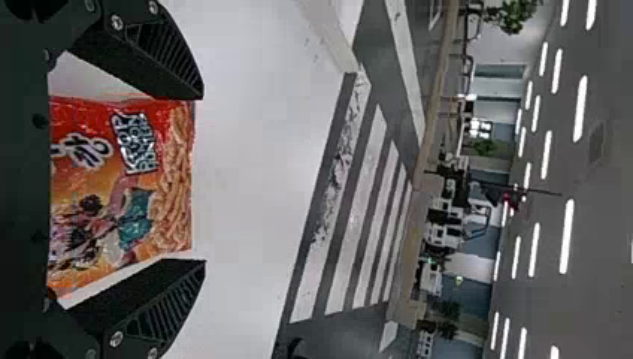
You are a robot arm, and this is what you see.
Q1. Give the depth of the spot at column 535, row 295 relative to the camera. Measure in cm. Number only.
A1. 672.1

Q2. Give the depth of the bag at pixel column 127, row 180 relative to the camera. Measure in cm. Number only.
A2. 26.6

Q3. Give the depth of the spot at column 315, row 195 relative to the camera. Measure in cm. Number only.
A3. 247.9

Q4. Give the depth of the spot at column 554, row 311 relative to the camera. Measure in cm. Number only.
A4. 532.1

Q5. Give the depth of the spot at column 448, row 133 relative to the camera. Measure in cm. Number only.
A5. 1011.3

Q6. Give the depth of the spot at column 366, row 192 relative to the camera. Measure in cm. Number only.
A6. 365.8

